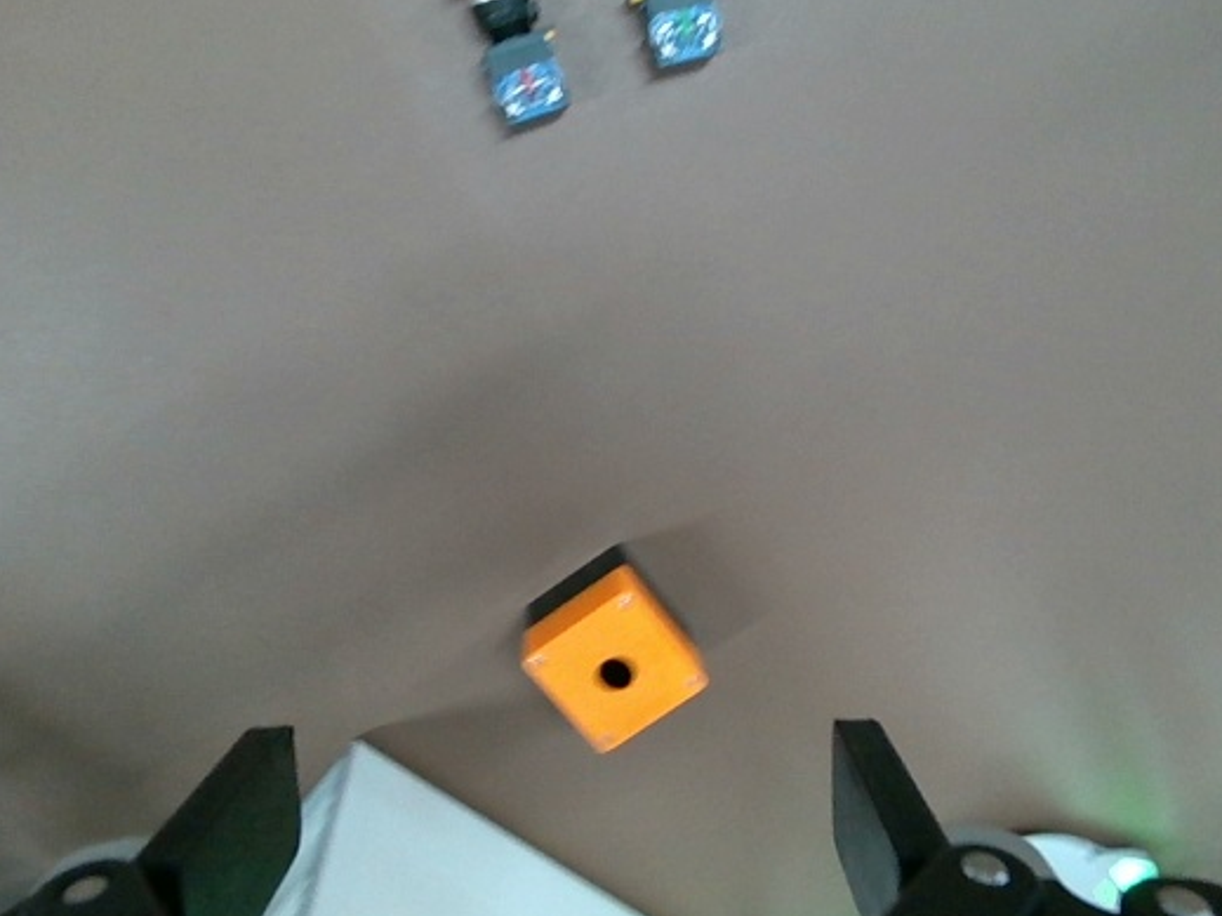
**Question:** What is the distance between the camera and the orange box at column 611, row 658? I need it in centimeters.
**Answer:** Approx. 51.6 cm

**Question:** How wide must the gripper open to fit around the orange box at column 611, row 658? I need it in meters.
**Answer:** Approx. 0.082 m

